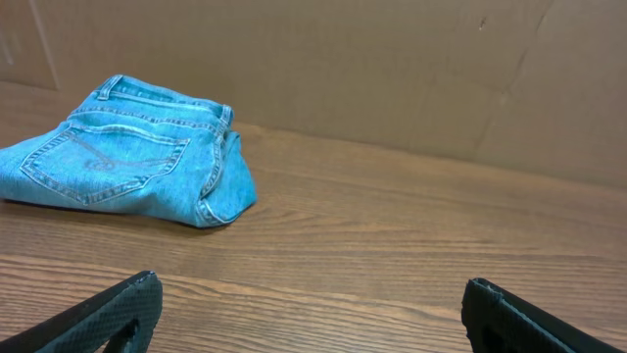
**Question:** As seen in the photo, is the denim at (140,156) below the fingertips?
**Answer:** No.

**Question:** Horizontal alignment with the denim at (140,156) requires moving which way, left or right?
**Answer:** left

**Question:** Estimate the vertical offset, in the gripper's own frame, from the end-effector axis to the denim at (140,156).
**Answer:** Down: 6.8 cm.

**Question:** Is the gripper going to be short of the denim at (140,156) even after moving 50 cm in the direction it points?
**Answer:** No.

